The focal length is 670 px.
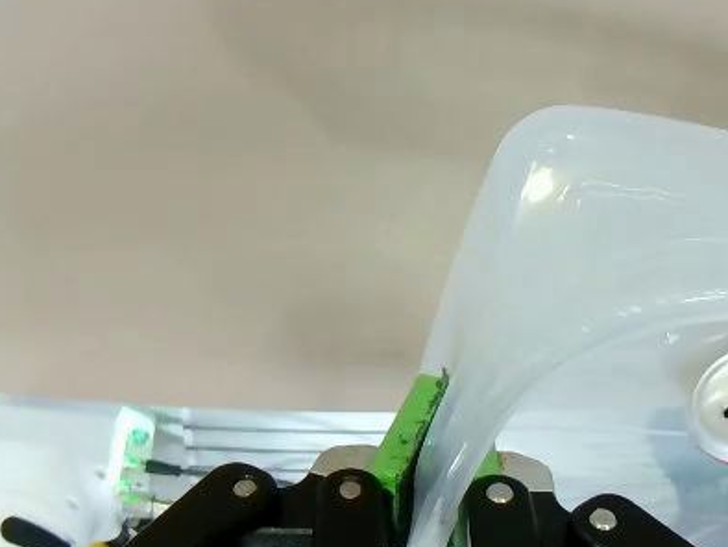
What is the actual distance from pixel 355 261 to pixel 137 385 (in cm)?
14.6

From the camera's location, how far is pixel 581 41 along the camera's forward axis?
0.326m

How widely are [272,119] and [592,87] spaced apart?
0.563 ft

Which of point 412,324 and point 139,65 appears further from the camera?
point 412,324

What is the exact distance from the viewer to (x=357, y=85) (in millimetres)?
314

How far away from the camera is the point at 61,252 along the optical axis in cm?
32.3

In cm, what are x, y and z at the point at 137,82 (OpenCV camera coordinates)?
(-10.5, -8.8, 29.0)

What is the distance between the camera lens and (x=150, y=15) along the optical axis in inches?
10.86

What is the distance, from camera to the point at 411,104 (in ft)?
1.065

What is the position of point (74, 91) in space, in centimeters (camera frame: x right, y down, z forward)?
(-13.5, -8.4, 28.5)

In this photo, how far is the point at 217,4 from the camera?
0.280m

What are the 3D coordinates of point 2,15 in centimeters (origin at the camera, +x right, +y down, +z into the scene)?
(-16.5, -11.6, 25.9)

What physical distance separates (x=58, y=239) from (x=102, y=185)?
3.9 centimetres

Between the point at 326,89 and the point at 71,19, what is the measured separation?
0.411ft

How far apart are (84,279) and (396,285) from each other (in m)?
0.171

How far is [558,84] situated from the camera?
1.100 ft

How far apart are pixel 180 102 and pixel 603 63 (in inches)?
8.70

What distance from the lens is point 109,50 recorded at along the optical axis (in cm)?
28.0

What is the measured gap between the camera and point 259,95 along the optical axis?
306mm
